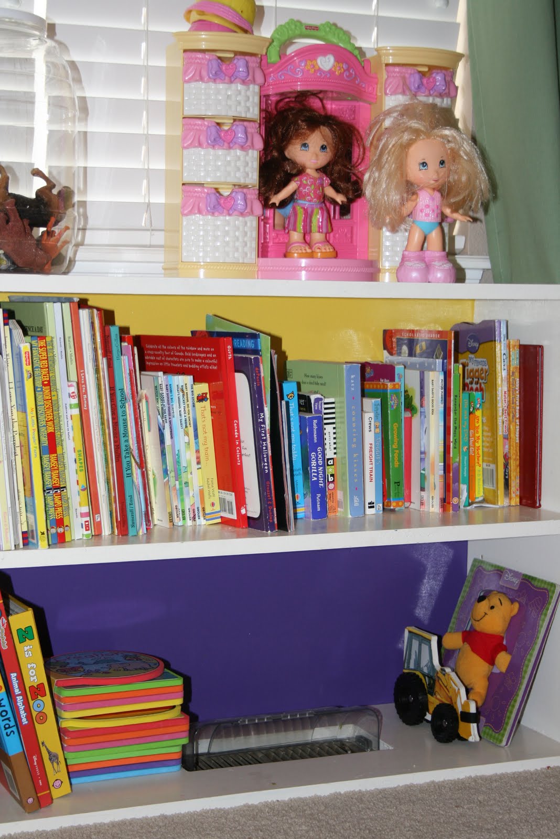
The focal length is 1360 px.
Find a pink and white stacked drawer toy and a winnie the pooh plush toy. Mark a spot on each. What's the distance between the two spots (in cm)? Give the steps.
Pink and white stacked drawer toy: pixel (219, 153), depth: about 149.1 cm
Winnie the pooh plush toy: pixel (483, 643), depth: about 159.9 cm
Difference across the image: about 63.4 cm
Depth difference = 159.9 - 149.1 = 10.8 cm
Total distance = sqrt(difference across the image^2 + depth difference^2) = sqrt(63.4^2 + 10.8^2) = 64.3 cm
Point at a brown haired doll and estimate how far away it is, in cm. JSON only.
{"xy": [308, 170], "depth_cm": 153.5}
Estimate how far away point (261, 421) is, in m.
1.44
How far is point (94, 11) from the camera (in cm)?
157.0
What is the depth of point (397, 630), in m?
1.70
